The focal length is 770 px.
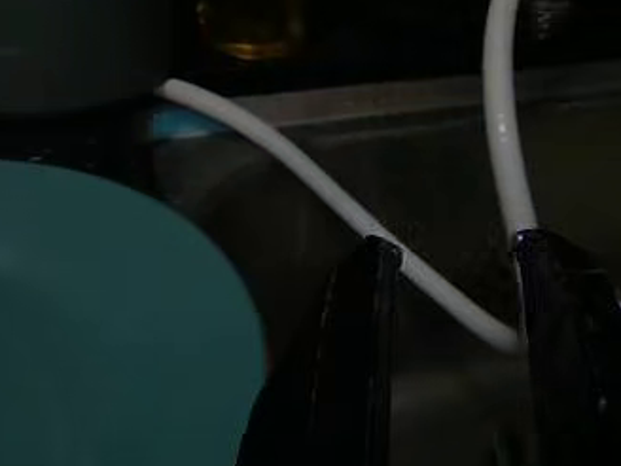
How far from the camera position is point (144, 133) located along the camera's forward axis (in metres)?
0.37

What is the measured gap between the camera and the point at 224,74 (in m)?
0.40

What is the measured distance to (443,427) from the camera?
1.616 ft

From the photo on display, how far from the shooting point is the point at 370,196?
16.63 inches

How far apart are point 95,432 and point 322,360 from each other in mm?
122

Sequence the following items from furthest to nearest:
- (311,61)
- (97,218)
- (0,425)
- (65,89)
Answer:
(311,61) > (65,89) > (97,218) > (0,425)

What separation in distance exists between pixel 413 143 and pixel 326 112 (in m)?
0.05

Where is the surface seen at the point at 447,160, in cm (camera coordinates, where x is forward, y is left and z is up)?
(42.5, -7.6, 4.1)

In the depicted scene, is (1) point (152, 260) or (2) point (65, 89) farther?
(2) point (65, 89)

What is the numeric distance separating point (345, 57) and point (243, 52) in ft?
0.19

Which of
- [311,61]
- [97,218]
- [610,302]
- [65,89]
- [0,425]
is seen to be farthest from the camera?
[311,61]

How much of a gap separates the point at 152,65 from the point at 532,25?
0.798ft

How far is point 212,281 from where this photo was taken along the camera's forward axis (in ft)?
0.71

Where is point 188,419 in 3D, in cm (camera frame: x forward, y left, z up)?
(18.3, 2.7, -4.2)

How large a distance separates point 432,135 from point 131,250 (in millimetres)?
225

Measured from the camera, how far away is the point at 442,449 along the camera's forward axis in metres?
0.48

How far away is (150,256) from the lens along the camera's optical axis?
229mm

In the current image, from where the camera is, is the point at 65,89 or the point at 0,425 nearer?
the point at 0,425

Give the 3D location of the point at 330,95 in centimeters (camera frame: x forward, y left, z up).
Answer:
(40.7, -1.0, 7.4)

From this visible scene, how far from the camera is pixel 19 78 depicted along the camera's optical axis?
32.8cm

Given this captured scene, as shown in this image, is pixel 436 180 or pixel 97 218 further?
pixel 436 180

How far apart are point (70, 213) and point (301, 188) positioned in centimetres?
16.3

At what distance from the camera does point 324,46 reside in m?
0.43
